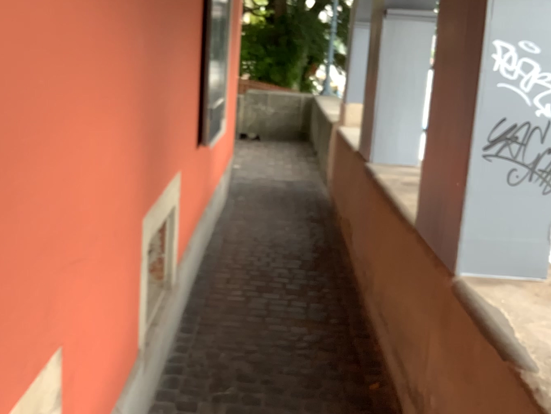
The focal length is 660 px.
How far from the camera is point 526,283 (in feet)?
7.04

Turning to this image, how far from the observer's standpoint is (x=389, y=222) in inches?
129

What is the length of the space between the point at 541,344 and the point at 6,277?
50.1 inches

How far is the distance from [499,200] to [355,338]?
4.66 feet

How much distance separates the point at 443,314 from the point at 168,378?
121 centimetres

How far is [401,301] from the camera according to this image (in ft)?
9.33

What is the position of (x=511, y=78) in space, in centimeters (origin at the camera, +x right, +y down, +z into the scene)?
(71, -39, 203)

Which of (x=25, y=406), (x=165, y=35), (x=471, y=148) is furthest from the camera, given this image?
(x=165, y=35)

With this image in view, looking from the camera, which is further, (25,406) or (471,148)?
(471,148)

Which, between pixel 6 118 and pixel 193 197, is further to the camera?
pixel 193 197

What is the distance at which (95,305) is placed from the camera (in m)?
1.64

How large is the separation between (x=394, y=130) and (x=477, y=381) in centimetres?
257

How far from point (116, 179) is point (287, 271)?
8.40 feet

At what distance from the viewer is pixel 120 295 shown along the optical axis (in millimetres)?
1939

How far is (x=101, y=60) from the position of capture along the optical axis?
4.99 feet

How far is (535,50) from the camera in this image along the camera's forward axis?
2010mm

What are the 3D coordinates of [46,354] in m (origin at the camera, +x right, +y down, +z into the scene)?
(-0.45, 0.29, 1.28)

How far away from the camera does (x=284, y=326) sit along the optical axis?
3.39 meters

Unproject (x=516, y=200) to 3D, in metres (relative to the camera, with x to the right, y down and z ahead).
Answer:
(0.75, -0.02, 2.12)

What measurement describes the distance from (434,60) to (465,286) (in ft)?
2.86

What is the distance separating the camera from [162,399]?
2.59m

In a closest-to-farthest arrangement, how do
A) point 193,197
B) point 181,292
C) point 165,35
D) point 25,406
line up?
point 25,406 < point 165,35 < point 181,292 < point 193,197

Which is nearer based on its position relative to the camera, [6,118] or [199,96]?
[6,118]
